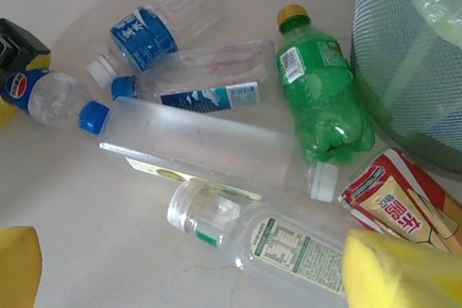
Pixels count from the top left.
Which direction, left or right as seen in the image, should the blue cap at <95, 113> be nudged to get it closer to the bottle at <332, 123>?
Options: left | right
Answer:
right
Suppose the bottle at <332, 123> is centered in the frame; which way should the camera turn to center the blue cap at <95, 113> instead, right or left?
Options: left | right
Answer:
left
